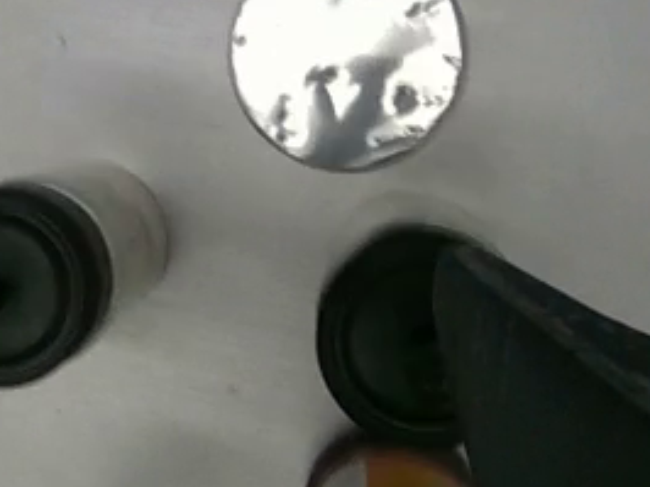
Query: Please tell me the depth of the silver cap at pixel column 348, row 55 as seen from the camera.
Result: 22.8 centimetres
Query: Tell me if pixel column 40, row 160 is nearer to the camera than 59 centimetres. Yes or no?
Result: yes
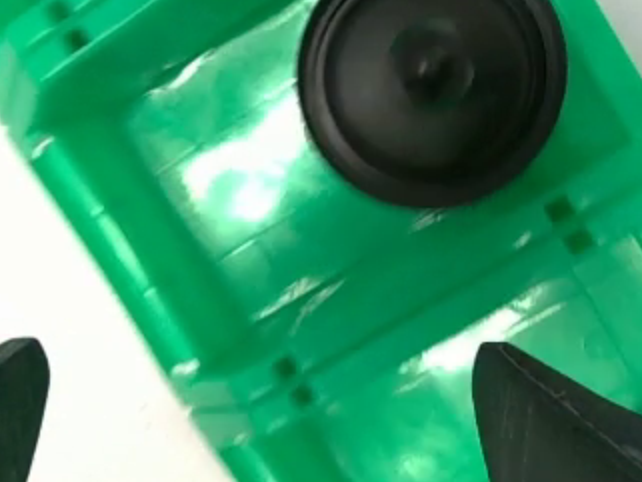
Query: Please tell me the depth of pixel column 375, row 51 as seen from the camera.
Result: 17.4 centimetres
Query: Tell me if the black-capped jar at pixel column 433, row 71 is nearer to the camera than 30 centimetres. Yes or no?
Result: yes
